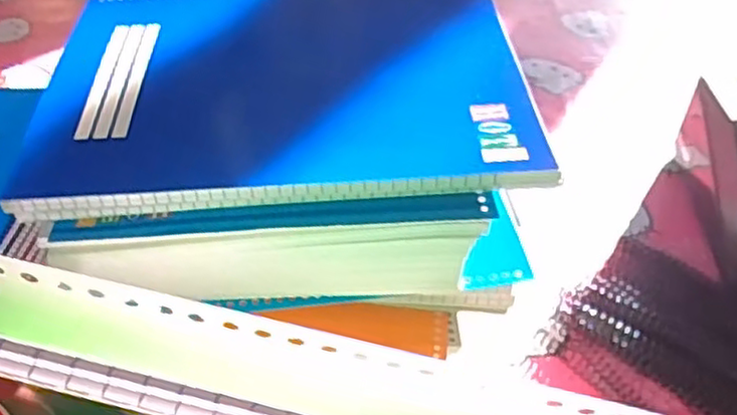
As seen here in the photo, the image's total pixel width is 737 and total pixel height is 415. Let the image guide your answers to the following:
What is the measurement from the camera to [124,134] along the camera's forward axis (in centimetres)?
34.0

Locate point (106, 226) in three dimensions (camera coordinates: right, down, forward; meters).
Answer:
(-0.121, 0.009, 0.310)

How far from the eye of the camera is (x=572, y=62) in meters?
0.876

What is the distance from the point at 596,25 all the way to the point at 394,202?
703 millimetres

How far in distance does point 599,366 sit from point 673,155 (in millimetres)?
282

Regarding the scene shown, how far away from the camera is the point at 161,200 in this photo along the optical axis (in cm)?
30.7

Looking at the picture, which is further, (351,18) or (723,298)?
(723,298)

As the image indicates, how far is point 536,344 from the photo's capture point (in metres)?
0.540

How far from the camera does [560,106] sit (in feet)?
2.634

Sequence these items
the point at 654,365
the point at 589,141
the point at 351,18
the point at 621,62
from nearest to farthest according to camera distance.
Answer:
the point at 351,18, the point at 654,365, the point at 589,141, the point at 621,62

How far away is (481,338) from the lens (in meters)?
0.544

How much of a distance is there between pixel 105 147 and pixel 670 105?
25.71 inches

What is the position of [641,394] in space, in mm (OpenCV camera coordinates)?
(192, 133, 507)

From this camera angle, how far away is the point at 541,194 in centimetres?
67.2

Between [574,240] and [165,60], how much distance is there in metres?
0.393

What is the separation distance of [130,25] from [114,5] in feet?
0.089

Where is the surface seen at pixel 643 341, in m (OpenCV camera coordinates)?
(0.199, 0.099, 0.526)

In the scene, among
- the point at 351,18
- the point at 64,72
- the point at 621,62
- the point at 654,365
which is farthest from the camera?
the point at 621,62

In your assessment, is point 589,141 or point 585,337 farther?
point 589,141

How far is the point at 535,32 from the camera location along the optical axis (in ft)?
3.007

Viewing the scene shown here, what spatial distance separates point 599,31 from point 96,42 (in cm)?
69.8

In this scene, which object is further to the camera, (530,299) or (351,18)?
(530,299)

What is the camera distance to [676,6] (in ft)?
3.227
